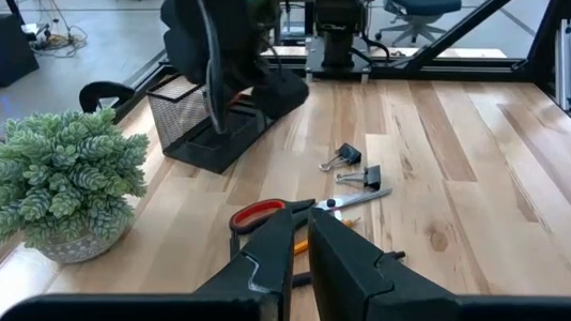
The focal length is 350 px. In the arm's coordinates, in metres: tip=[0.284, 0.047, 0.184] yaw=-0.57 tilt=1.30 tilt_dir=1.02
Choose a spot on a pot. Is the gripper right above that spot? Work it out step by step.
Pot: at (58, 185)
Going straight down, the gripper lands: below the picture
Gap right in the picture ≈ -0.200 m
Gap up in the picture ≈ 0.150 m
Picture right, in the arm's axes = (cos(yaw), sin(yaw)) = (cos(-0.57), sin(-0.57)) = (0.842, -0.540)
Picture up, in the arm's axes = (-sin(yaw), cos(yaw)) = (0.540, 0.842)
Move = gap right × picture right + gap up × picture up = -0.200 × (0.842, -0.540) + 0.150 × (0.540, 0.842) = (-0.087, 0.234) m
Goal = tip + move = (0.284, 0.047) + (-0.087, 0.234) = (0.197, 0.281) m
Distance to move = √((-0.087)² + 0.234²) = 0.250 m
Lined up (within 0.02 m)? 0.250 ≥ 0.02, so no
